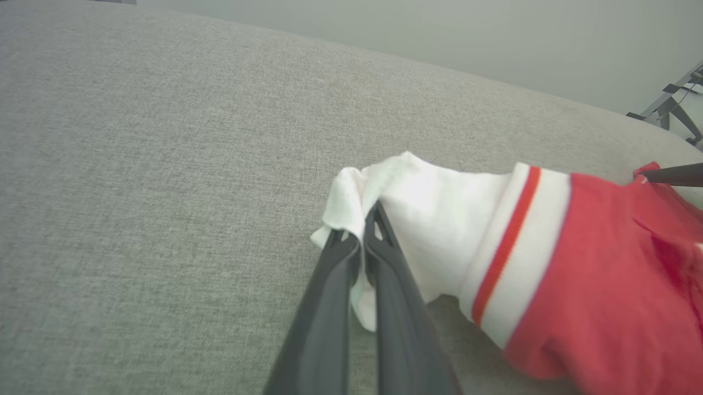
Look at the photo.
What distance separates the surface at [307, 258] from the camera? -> 13.0cm.
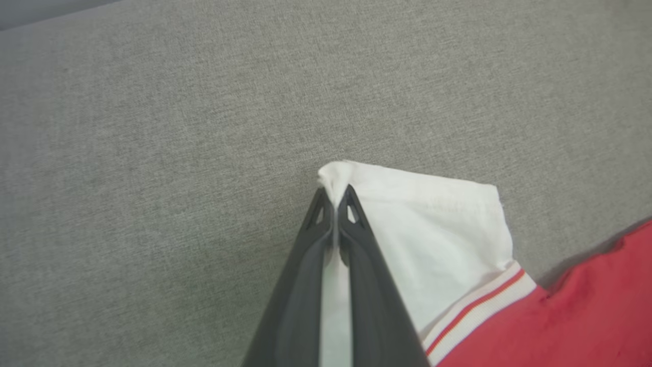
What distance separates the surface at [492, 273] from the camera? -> 13.4cm.
